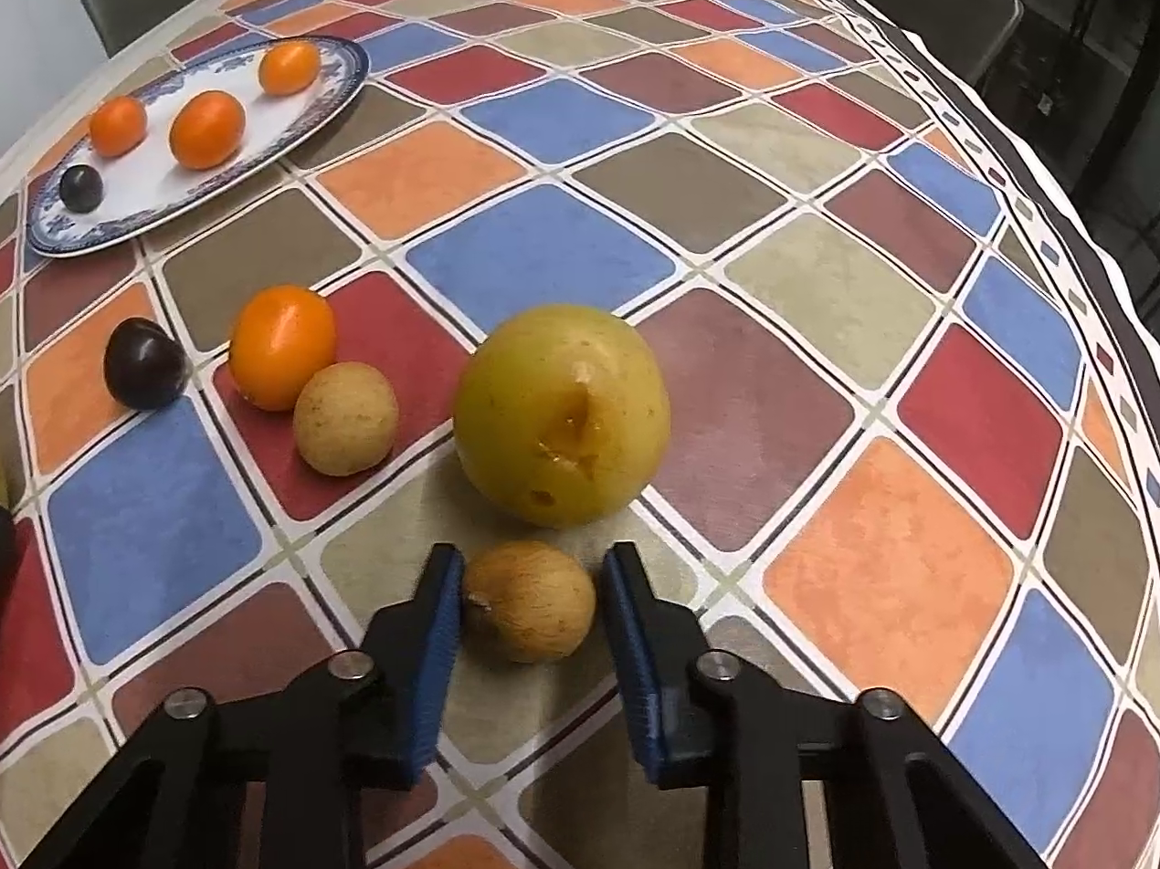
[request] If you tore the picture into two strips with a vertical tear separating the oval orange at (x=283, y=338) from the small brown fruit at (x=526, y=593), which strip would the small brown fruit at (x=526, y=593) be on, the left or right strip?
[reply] right
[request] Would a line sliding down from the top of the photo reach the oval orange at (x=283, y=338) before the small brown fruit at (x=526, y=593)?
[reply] yes
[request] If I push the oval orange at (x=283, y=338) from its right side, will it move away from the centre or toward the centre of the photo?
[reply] away from the centre
